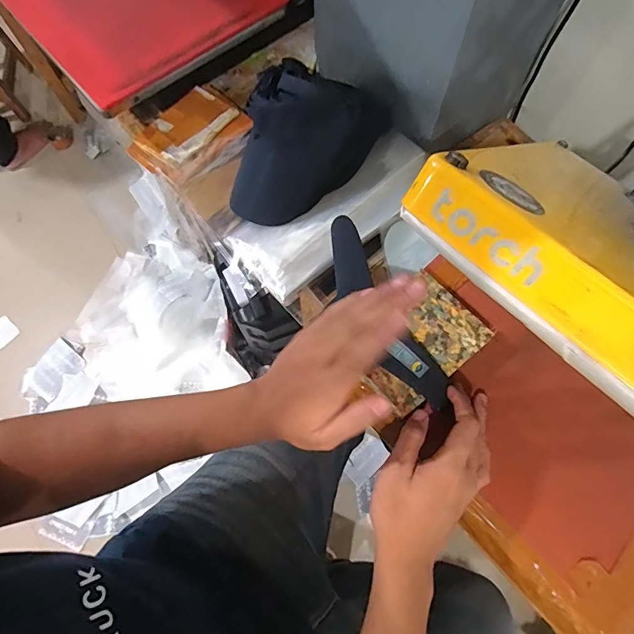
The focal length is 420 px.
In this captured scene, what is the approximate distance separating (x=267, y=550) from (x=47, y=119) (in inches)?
74.02

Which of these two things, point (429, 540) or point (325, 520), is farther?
point (325, 520)

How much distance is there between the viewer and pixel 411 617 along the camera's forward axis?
345 millimetres

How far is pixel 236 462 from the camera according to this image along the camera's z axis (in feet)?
1.85

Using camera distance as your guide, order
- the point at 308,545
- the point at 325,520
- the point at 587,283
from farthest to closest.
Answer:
the point at 325,520, the point at 308,545, the point at 587,283

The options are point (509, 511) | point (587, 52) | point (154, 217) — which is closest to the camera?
point (509, 511)

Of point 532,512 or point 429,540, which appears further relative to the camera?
point 532,512

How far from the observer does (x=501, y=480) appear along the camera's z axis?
0.43m

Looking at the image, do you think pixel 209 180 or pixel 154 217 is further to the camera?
pixel 154 217

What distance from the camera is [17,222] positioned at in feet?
5.27

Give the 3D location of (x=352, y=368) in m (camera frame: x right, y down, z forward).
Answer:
(0.026, 0.038, 0.316)

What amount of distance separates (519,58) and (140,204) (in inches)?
51.46

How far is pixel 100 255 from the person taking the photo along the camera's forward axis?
1.59 m

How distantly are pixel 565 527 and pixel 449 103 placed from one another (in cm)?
57.0

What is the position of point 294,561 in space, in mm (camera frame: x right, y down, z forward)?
(-27, 286, 494)

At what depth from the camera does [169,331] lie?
1.39 m

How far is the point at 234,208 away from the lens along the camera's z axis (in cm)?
68.6

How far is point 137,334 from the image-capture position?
1423mm

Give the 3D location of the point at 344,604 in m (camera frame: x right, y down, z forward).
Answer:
(0.032, 0.339, 0.499)

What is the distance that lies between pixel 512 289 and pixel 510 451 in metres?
0.29

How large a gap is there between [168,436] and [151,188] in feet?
4.62

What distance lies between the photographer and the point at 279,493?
0.53 meters
